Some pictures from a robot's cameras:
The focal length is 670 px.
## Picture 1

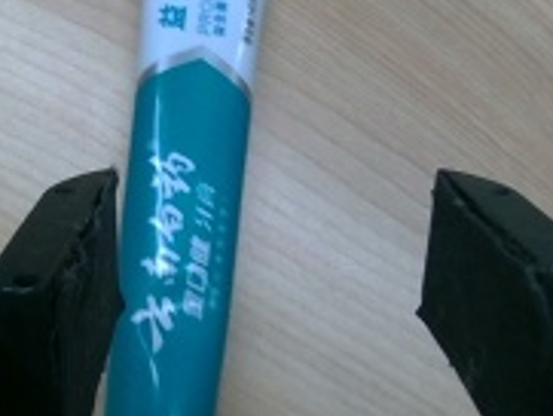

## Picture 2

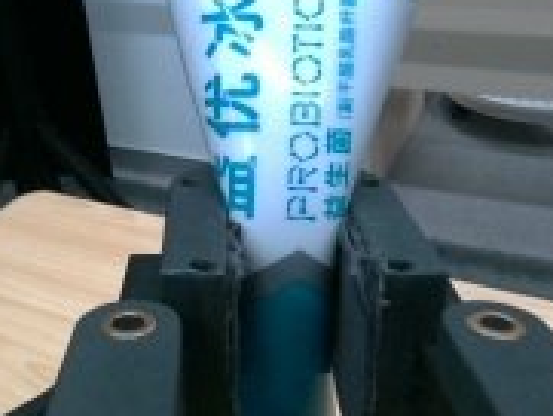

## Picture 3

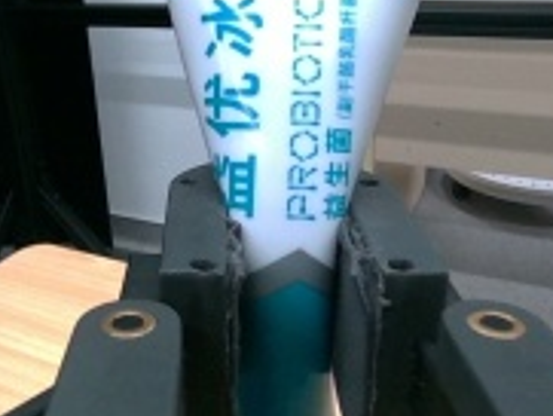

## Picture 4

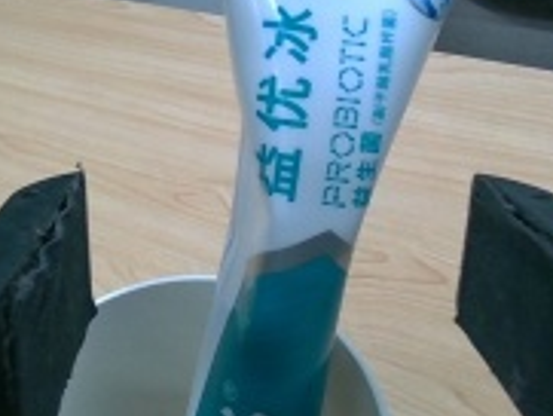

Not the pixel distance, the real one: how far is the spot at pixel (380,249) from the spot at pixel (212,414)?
Close to 18.7 cm.
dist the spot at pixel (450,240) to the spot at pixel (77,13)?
The distance is about 33.2 cm.
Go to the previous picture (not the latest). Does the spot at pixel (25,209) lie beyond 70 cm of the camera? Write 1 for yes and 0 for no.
1
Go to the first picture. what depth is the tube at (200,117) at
About 18.8 cm.
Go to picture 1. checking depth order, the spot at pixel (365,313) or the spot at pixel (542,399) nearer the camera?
The closer one is the spot at pixel (542,399).
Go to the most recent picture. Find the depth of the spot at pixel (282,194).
Maybe 9.0 cm.
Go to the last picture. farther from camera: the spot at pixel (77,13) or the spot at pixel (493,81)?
I'd go with the spot at pixel (77,13).
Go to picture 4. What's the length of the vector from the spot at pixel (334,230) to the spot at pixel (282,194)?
They're about 0.9 cm apart.
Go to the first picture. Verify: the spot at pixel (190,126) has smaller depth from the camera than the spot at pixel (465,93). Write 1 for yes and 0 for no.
1
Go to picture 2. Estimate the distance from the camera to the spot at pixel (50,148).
Depth: 152.0 cm.
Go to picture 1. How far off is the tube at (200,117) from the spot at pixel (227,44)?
Best guess: 2.5 cm.
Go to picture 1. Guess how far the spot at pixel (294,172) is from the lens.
The depth is 21.5 cm.
